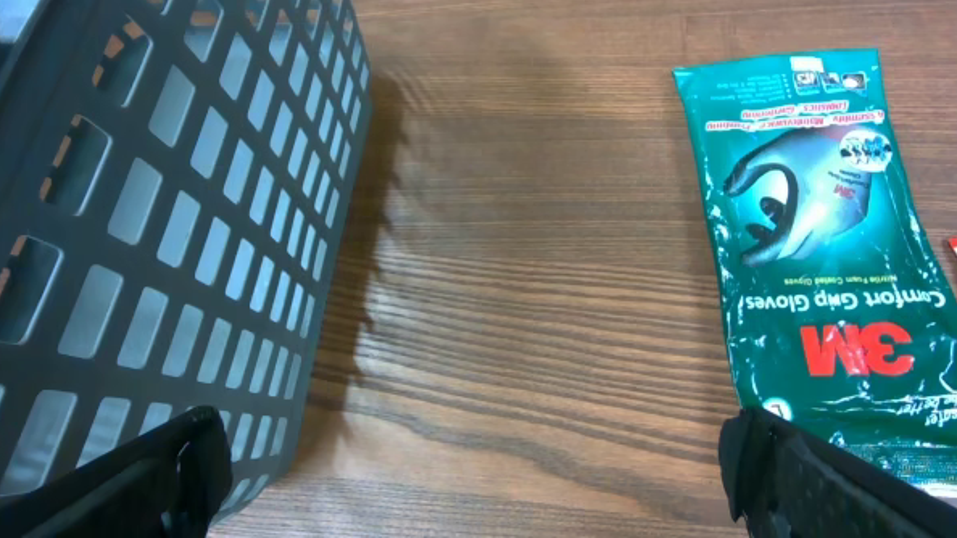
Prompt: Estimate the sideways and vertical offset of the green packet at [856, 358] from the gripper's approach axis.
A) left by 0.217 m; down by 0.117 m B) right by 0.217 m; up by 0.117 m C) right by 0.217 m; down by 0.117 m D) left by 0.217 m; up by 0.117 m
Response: C

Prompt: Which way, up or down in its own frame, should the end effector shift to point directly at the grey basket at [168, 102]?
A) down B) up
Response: B

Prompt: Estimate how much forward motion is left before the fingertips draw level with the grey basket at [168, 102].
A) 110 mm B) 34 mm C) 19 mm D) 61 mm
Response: A

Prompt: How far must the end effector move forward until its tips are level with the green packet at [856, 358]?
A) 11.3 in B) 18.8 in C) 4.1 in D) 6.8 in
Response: D

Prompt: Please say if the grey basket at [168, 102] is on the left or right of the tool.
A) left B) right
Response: A

